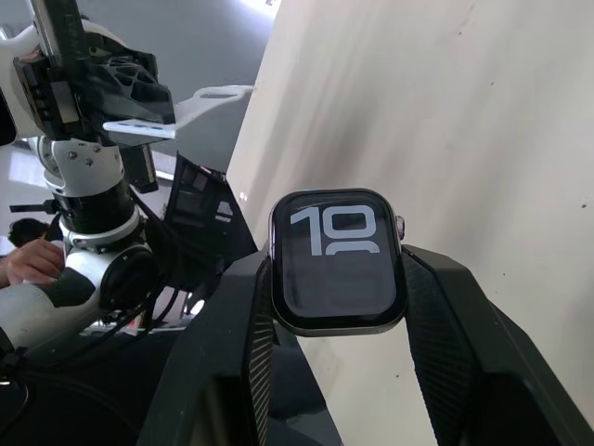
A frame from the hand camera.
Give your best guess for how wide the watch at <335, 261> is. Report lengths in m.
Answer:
0.034 meters.
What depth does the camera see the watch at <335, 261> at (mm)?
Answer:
95 millimeters.
